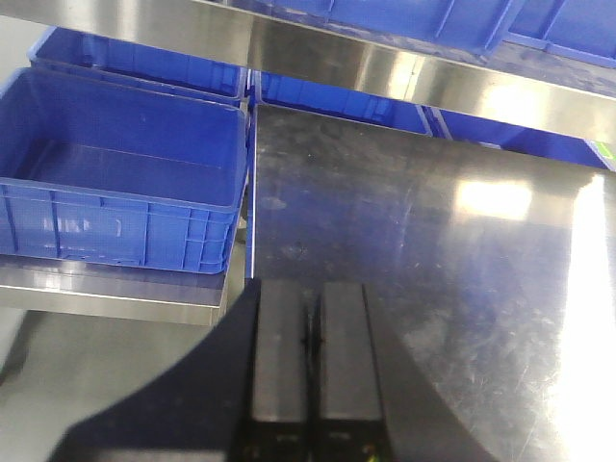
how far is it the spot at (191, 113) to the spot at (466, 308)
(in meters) About 0.716 meters apart.
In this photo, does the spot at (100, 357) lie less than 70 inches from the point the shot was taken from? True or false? true
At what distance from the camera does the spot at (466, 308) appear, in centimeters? The camera is 41.3 centimeters from the spot at (466, 308).
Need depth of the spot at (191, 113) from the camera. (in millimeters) Close to 962 millimeters.
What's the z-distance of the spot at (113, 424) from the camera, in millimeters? Close to 63 millimeters.
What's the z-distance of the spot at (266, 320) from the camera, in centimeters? Maybe 10.1 centimeters.
